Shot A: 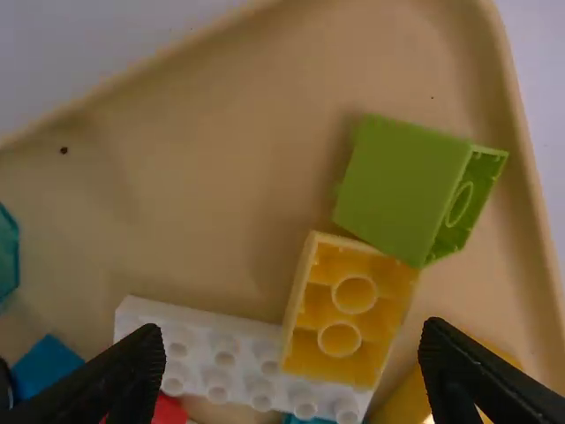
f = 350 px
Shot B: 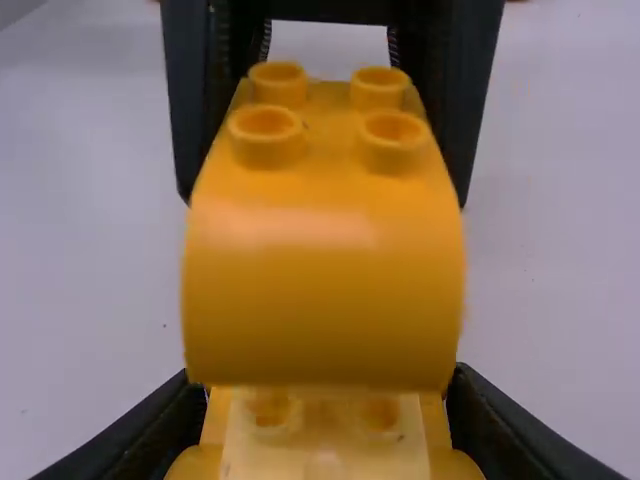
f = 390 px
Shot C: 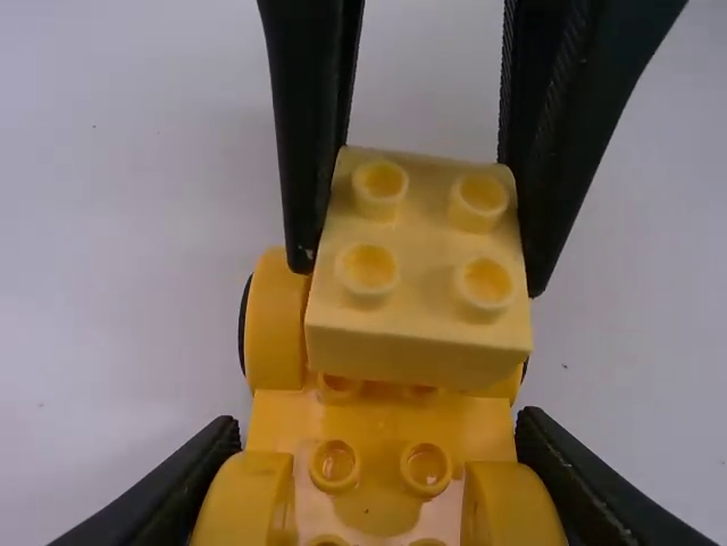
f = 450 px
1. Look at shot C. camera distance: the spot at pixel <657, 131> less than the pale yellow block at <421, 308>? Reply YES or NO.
NO.
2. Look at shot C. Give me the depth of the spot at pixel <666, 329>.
12.2 centimetres.
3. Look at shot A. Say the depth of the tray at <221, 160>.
11.1 centimetres.
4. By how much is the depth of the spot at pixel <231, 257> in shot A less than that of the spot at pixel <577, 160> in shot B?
6.4 centimetres.
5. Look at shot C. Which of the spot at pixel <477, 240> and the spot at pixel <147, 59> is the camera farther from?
The spot at pixel <147, 59>.
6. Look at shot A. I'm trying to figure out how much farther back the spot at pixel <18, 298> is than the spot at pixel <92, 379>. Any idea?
6.8 centimetres.
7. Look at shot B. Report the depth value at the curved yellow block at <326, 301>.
4.7 centimetres.
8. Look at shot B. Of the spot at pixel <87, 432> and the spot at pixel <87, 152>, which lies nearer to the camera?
The spot at pixel <87, 432>.
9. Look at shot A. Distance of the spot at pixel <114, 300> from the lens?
13.3 centimetres.
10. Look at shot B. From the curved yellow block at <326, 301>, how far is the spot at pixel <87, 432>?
9.1 centimetres.
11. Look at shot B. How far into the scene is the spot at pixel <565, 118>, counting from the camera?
21.6 centimetres.
